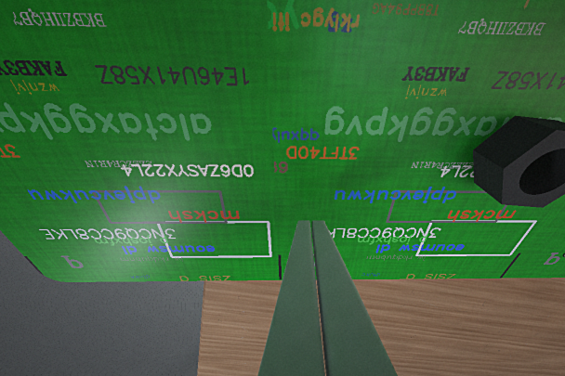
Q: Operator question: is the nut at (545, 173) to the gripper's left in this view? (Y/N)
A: N
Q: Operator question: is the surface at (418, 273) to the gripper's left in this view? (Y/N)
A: N
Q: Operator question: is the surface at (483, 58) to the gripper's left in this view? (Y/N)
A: N
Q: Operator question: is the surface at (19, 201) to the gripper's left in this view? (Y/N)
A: Y
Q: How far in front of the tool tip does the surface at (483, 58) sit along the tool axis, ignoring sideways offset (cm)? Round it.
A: Around 1 cm
